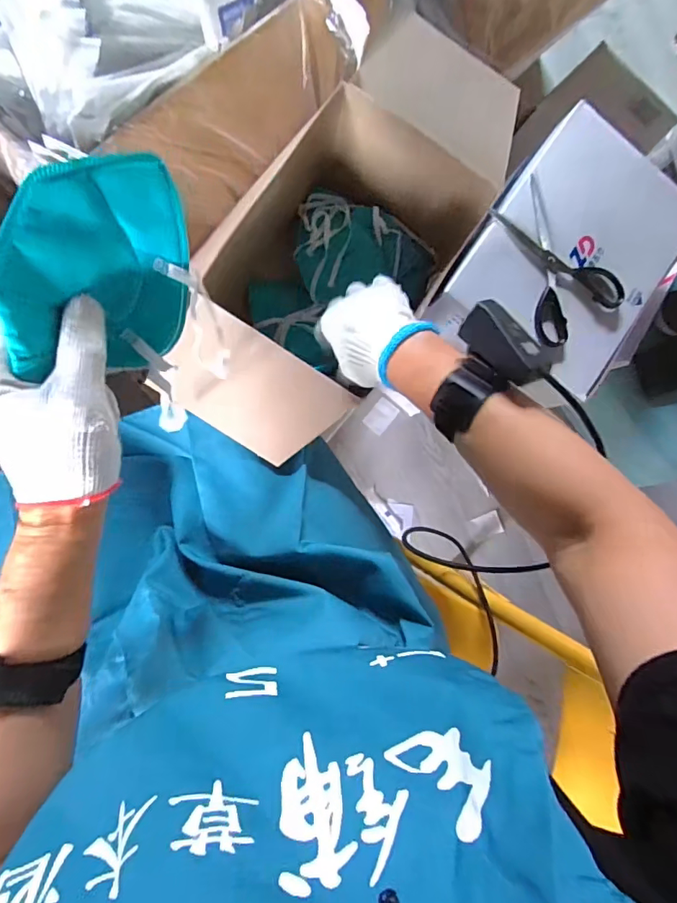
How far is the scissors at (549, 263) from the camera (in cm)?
50.6
